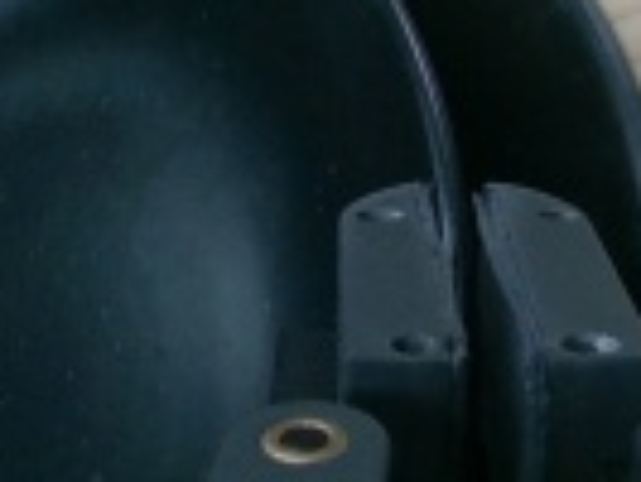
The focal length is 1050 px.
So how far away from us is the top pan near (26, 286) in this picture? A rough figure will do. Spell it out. twenty centimetres
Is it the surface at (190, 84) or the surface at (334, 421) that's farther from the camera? the surface at (190, 84)
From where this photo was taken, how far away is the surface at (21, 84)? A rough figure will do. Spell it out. twenty-one centimetres
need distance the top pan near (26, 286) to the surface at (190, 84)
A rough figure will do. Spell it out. five centimetres
